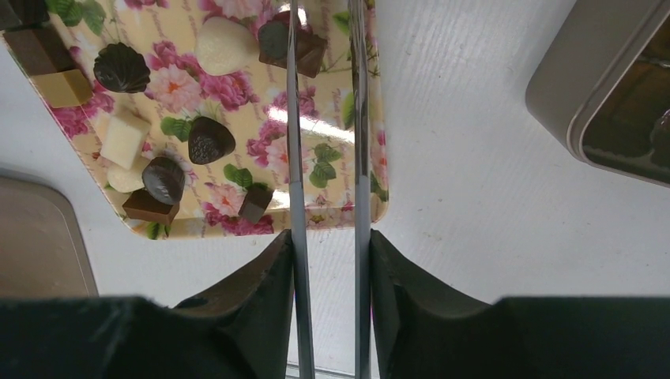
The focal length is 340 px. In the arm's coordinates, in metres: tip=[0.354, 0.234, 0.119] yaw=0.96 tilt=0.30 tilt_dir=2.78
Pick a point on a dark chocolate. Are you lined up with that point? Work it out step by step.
Dark chocolate: at (122, 71)
Going straight down, the gripper lands at: (344, 139)
Offset right in the image ≈ -0.130 m
Offset up in the image ≈ 0.047 m
Image right, in the arm's axes = (cos(yaw), sin(yaw)) = (cos(0.96), sin(0.96)) = (0.574, 0.819)
Image up, in the arm's axes = (-sin(yaw), cos(yaw)) = (-0.819, 0.574)
Move = offset right × image right + offset up × image up = -0.130 × (0.574, 0.819) + 0.047 × (-0.819, 0.574) = (-0.113, -0.079) m
Target = tip + move = (0.354, 0.234) + (-0.113, -0.079) = (0.241, 0.155) m
Length of the move = √((-0.113)² + (-0.079)²) = 0.138 m
Lined up (within 0.02 m)? 0.138 ≥ 0.02, so no
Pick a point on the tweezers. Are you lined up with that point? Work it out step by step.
Tweezers: at (306, 319)
Going straight down, the gripper lands at: (344, 139)
Offset right in the image ≈ -0.007 m
Offset up in the image ≈ -0.011 m
Image right, in the arm's axes = (cos(yaw), sin(yaw)) = (cos(0.96), sin(0.96)) = (0.574, 0.819)
Image up, in the arm's axes = (-sin(yaw), cos(yaw)) = (-0.819, 0.574)
Move = offset right × image right + offset up × image up = -0.007 × (0.574, 0.819) + (-0.011) × (-0.819, 0.574) = (0.005, -0.012) m
Target = tip + move = (0.354, 0.234) + (0.005, -0.012) = (0.359, 0.222) m
Length of the move = √(0.005² + (-0.012)²) = 0.013 m
Lined up (within 0.02 m)? 0.013 < 0.02, so yes
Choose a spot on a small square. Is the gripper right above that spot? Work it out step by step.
Small square: at (129, 128)
Going straight down, the gripper lands at: (344, 139)
Offset right in the image ≈ -0.138 m
Offset up in the image ≈ 0.012 m
Image right, in the arm's axes = (cos(yaw), sin(yaw)) = (cos(0.96), sin(0.96)) = (0.574, 0.819)
Image up, in the arm's axes = (-sin(yaw), cos(yaw)) = (-0.819, 0.574)
Move = offset right × image right + offset up × image up = -0.138 × (0.574, 0.819) + 0.012 × (-0.819, 0.574) = (-0.089, -0.106) m
Target = tip + move = (0.354, 0.234) + (-0.089, -0.106) = (0.265, 0.128) m
Length of the move = √((-0.089)² + (-0.106)²) = 0.138 m
Lined up (within 0.02 m)? 0.138 ≥ 0.02, so no
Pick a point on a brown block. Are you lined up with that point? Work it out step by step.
Brown block: at (63, 87)
Going straight down, the gripper lands at: (344, 139)
Offset right in the image ≈ -0.169 m
Offset up in the image ≈ 0.038 m
Image right, in the arm's axes = (cos(yaw), sin(yaw)) = (cos(0.96), sin(0.96)) = (0.574, 0.819)
Image up, in the arm's axes = (-sin(yaw), cos(yaw)) = (-0.819, 0.574)
Move = offset right × image right + offset up × image up = -0.169 × (0.574, 0.819) + 0.038 × (-0.819, 0.574) = (-0.128, -0.117) m
Target = tip + move = (0.354, 0.234) + (-0.128, -0.117) = (0.226, 0.117) m
Length of the move = √((-0.128)² + (-0.117)²) = 0.173 m
Lined up (within 0.02 m)? 0.173 ≥ 0.02, so no
